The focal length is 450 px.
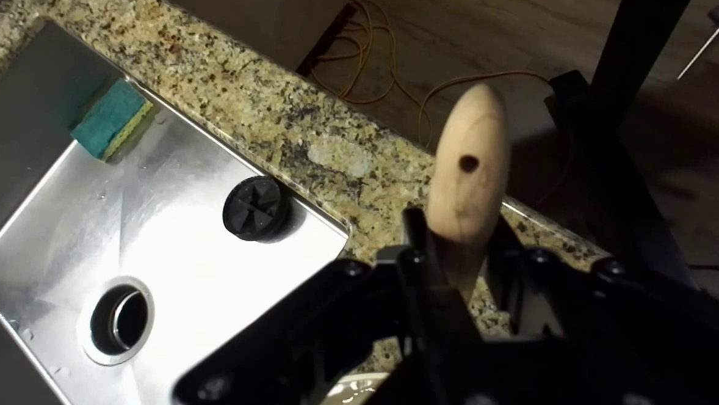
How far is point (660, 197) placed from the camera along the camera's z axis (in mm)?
1073

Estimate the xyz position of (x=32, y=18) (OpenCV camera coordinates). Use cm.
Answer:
(-40.6, -22.9, 56.8)

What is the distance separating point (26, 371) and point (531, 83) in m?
1.239

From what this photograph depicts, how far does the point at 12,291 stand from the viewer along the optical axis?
2.143 ft

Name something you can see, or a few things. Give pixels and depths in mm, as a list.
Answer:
- sponge (113, 120): 665 mm
- steel sink (182, 264): 600 mm

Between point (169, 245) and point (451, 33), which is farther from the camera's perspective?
point (451, 33)

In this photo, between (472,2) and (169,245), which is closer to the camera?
(169,245)

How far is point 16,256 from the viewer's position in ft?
2.194

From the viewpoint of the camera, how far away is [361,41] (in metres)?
1.418

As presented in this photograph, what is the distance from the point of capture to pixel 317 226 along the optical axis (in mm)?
558

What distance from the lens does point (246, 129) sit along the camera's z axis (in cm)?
43.1

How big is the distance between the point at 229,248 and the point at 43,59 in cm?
35.2

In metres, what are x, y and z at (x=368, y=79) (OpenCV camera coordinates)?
(0.028, -0.382, 1.381)

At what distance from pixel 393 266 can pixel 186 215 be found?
0.546 meters

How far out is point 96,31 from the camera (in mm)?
527

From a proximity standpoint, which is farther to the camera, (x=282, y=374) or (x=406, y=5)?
(x=406, y=5)

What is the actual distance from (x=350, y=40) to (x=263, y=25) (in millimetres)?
337

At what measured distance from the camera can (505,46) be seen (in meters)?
1.281
